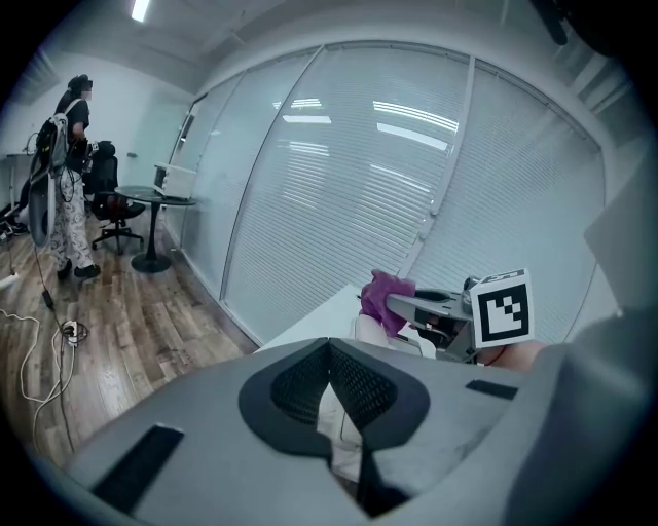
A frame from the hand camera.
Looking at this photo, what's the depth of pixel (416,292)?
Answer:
Approximately 9.0 inches.
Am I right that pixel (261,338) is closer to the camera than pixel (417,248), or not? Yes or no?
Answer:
No.
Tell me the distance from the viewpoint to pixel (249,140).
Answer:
Approximately 36.2 inches.
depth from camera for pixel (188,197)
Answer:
Approximately 43.8 inches.
